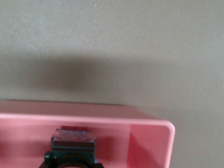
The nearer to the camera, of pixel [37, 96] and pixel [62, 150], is pixel [62, 150].
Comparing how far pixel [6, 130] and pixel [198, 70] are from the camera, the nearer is pixel [6, 130].
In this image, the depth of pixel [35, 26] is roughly 18.9 cm.
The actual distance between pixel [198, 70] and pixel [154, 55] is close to 4.8 cm.
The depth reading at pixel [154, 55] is 21.5 cm.
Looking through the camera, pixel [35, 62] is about 19.3 cm away.
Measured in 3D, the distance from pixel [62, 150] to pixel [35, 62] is 8.7 cm.
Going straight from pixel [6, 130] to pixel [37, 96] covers 4.4 cm.
